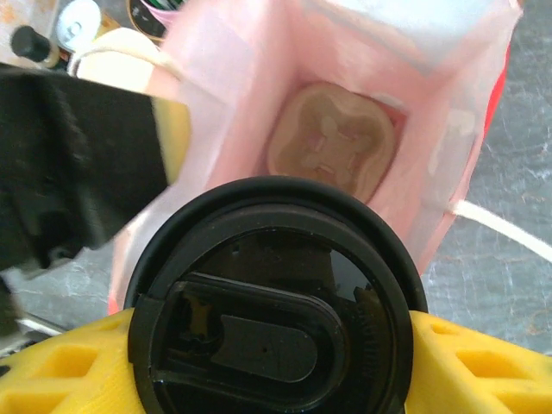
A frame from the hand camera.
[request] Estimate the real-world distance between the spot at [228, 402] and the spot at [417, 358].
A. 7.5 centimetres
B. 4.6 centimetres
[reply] B
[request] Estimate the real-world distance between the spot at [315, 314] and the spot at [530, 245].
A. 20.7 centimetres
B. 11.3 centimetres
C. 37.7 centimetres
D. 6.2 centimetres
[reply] C
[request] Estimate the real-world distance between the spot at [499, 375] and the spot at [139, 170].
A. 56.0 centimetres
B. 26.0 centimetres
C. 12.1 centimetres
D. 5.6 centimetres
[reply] C
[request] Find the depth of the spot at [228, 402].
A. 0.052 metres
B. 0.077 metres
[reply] B
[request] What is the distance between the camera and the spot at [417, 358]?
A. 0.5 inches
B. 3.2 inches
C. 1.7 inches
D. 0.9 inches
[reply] B
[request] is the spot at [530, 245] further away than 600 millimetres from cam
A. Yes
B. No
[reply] B
